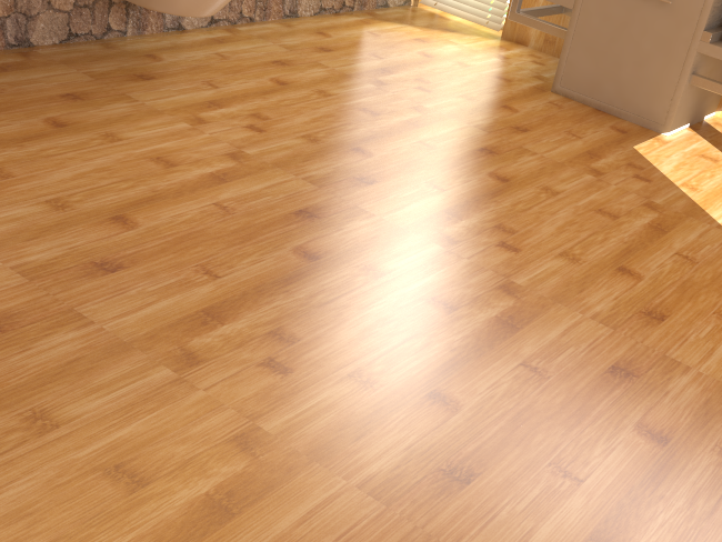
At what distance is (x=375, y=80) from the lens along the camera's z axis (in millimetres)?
3390

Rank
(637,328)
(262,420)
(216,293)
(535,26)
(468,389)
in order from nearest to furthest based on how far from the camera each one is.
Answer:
(262,420), (468,389), (216,293), (637,328), (535,26)

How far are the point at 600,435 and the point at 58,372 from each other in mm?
929

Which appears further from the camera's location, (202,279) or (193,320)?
(202,279)

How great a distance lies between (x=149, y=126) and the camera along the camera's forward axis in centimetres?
265

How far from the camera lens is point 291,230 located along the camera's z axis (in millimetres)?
2247

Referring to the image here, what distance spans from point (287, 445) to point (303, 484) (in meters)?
0.09

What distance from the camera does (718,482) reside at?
1.65m

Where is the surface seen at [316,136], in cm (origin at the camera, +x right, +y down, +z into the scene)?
(-12, -38, 281)

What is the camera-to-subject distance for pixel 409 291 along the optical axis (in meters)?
2.08

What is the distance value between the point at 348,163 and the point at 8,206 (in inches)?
35.5

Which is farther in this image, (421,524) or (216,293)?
(216,293)

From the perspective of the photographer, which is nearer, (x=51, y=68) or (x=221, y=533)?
(x=221, y=533)

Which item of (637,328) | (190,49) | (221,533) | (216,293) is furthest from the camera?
(190,49)

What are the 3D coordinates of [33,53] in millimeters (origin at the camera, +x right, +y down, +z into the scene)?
(-952, -631, 2995)

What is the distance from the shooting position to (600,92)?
140 inches

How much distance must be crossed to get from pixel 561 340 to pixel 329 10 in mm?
2406

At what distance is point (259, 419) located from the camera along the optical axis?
1605 millimetres

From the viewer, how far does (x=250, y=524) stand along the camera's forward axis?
1384 mm

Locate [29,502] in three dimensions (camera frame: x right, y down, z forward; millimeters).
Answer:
(-449, 315, 1358)

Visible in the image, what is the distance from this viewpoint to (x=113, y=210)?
2.18 metres

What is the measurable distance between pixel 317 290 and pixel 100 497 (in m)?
0.74

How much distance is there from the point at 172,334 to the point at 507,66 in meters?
2.47
